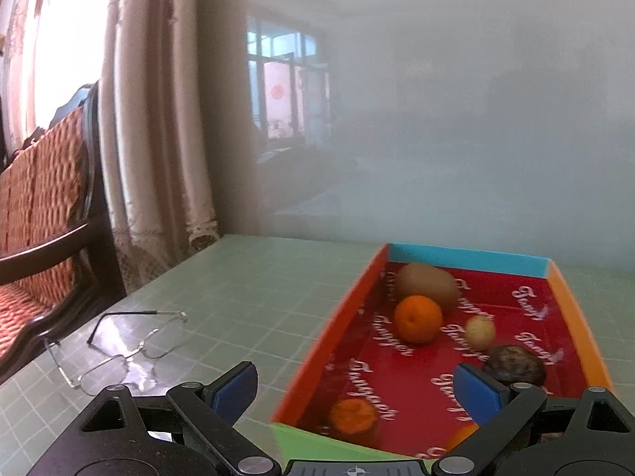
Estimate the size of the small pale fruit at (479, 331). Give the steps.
Physical span ~ 2.8 cm
Edge pixels: (479, 315), (479, 351)
Span in pixels = 351 - 315 = 36 px
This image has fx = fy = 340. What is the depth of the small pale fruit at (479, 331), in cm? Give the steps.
Distance = focal length * physical span / span in pixels = 340 * 2.8 / 36 = 26.4 cm
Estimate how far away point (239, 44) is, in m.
0.463
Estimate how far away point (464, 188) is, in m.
0.450
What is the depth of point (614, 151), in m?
0.342
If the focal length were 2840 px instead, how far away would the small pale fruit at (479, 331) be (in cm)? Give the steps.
Distance = focal length * physical span / span in pixels = 2840 * 2.8 / 36 = 220.9 cm
